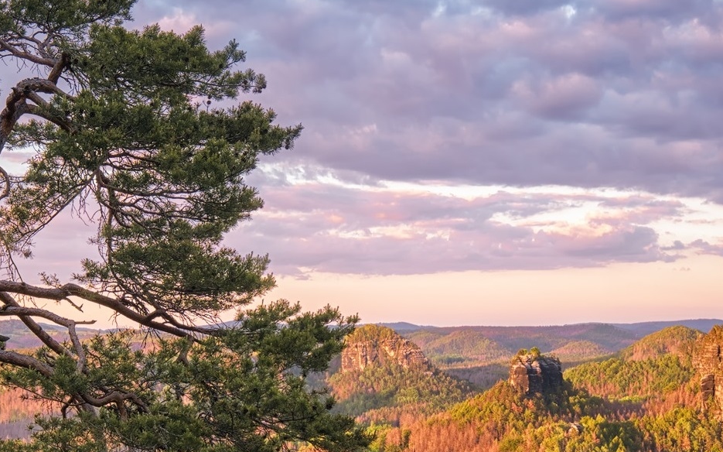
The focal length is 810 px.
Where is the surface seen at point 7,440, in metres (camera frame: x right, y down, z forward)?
(-6.78, 4.07, 14.59)

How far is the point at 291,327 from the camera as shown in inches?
621

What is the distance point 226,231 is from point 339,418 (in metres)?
5.11

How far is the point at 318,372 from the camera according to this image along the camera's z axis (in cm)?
1604

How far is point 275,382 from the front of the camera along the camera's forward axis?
14432 mm

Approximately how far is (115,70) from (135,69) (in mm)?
458

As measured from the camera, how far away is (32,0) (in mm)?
17407

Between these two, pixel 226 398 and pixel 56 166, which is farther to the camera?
pixel 56 166

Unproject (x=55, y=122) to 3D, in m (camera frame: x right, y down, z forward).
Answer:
(-6.53, -2.19, 16.96)

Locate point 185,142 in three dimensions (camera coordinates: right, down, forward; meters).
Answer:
(-3.74, -1.75, 17.06)

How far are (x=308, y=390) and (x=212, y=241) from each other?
15.0ft

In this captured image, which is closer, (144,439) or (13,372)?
(144,439)

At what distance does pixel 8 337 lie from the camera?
18.6m

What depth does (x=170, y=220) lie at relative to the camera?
57.4 ft

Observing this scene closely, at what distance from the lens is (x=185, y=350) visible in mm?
15145

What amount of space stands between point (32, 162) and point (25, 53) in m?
3.09

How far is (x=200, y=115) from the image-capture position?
17.2m

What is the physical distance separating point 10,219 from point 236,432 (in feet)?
29.5

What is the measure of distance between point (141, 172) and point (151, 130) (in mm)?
1290

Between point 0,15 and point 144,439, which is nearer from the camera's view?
point 144,439

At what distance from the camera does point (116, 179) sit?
54.9 feet
